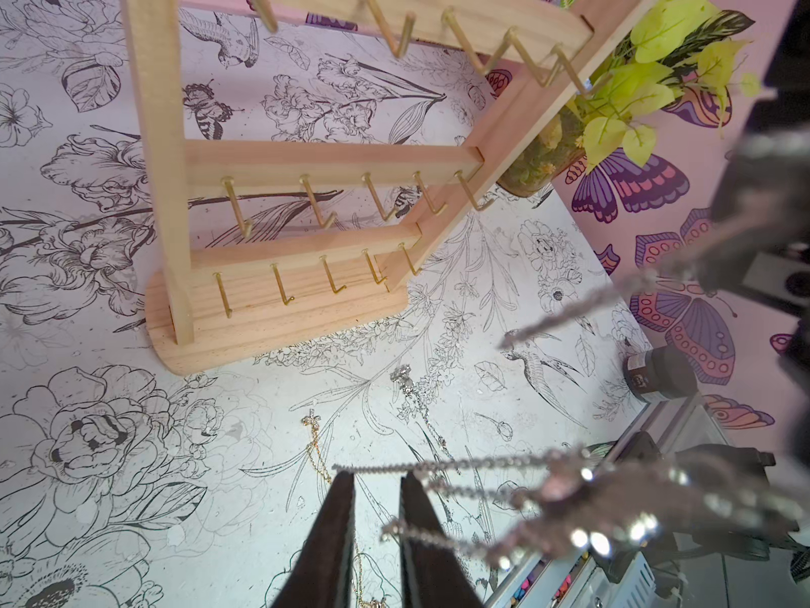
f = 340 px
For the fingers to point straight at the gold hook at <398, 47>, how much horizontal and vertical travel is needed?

0.006 meters to the right, then 0.106 meters up

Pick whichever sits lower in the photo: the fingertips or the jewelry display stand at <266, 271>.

the fingertips

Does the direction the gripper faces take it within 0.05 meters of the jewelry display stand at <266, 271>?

no

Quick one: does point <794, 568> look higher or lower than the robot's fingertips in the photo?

lower

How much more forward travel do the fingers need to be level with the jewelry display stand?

about 0.171 meters

